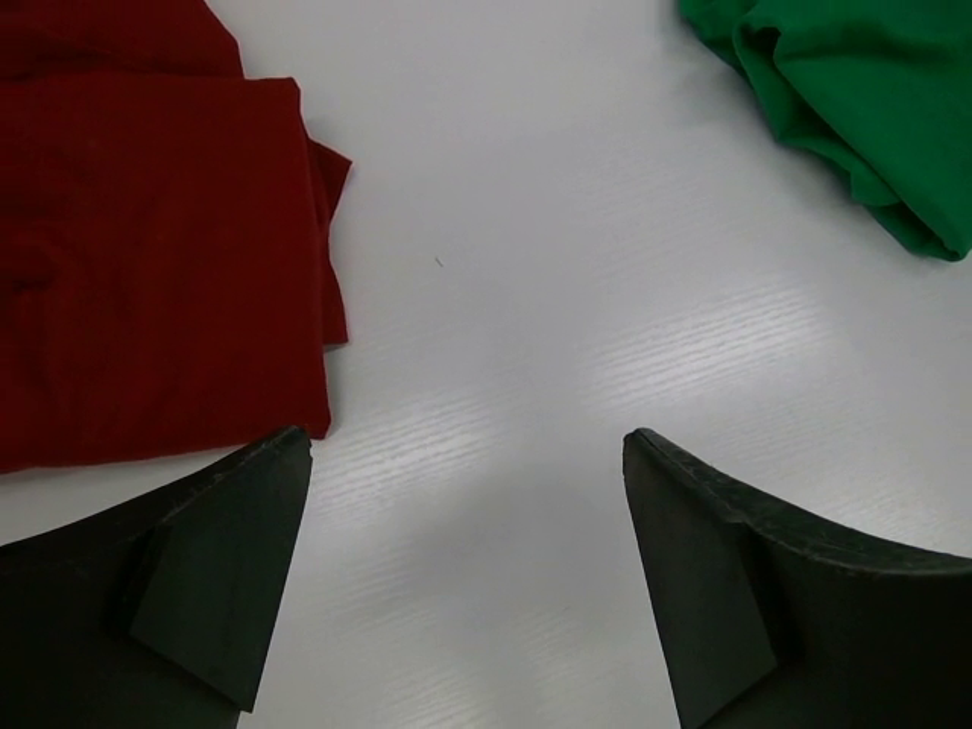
Input: Tell me which way, left or right, the TCP should go for the green cloth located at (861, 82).
Output: right
Input: What's the z-distance of the green cloth from the camera? No need to be exact.
Output: 0.32 meters
